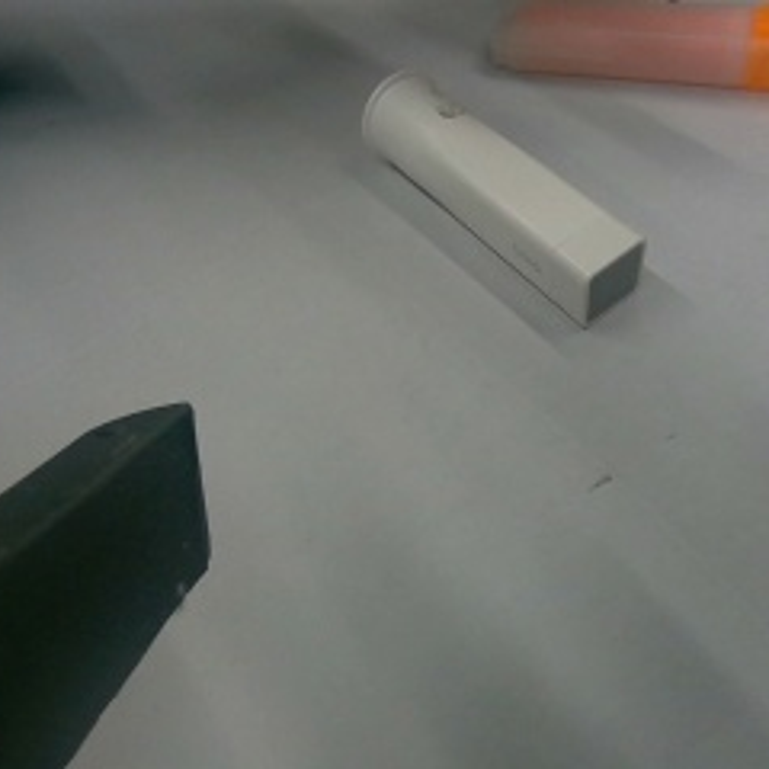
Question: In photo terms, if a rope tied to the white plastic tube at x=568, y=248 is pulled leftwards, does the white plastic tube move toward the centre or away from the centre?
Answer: Toward the centre.

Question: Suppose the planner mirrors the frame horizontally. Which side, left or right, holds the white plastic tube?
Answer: Left.

